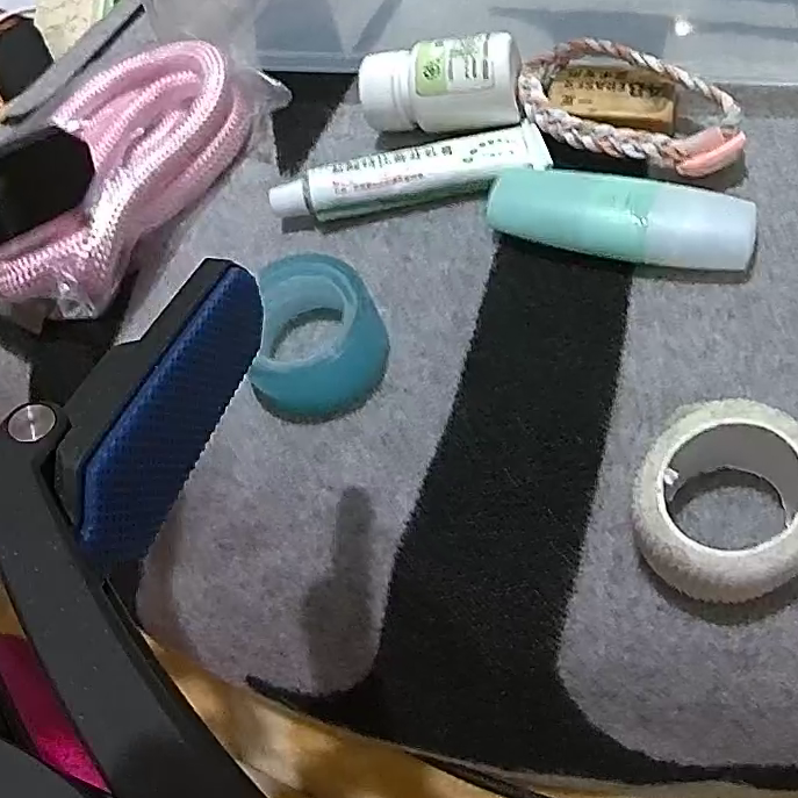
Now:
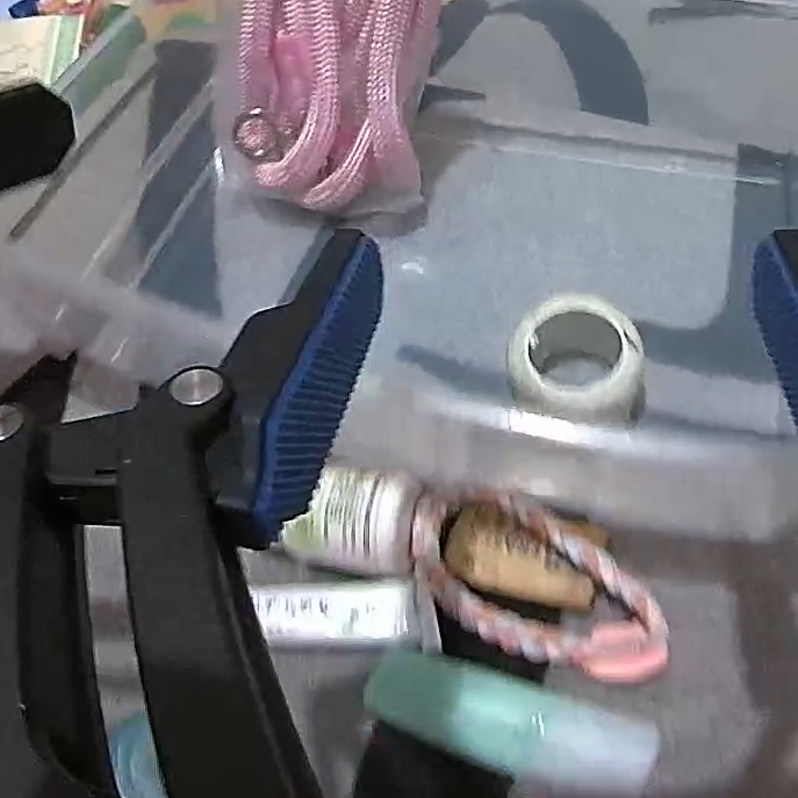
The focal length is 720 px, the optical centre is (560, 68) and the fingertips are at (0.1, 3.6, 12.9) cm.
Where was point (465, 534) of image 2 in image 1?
[562, 86]
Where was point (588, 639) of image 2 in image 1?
[676, 139]
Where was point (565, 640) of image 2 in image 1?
[657, 138]
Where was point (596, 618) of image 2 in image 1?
[679, 128]
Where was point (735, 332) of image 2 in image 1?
out of view
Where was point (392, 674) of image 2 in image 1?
[510, 187]
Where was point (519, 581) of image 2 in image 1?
[611, 107]
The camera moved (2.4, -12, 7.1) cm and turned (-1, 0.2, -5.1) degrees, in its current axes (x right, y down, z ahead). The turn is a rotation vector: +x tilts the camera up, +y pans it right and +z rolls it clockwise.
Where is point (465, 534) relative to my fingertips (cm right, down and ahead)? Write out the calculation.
Same point in image 1: (562, 86)
Lens distortion: too large to triangulate
Depth ≈ 15.7 cm
Right of the camera ≈ -2.5 cm
Down from the camera ≈ 12.1 cm
Offset = (right, down, depth) − fingertips = (-2.5, 12.1, 15.7) − (0.1, 3.6, 12.9) = (-2.6, 8.5, 2.8) cm
If I closed now, would that point be between the fingertips? no
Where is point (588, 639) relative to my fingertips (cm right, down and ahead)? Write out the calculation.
Same point in image 1: (676, 139)
Lens distortion: too large to triangulate
Depth ≈ 13.6 cm
Right of the camera ≈ 0.7 cm
Down from the camera ≈ 14.1 cm
Offset = (right, down, depth) − fingertips = (0.7, 14.1, 13.6) − (0.1, 3.6, 12.9) = (0.6, 10.5, 0.7) cm
If I closed now, would that point be between the fingertips? no
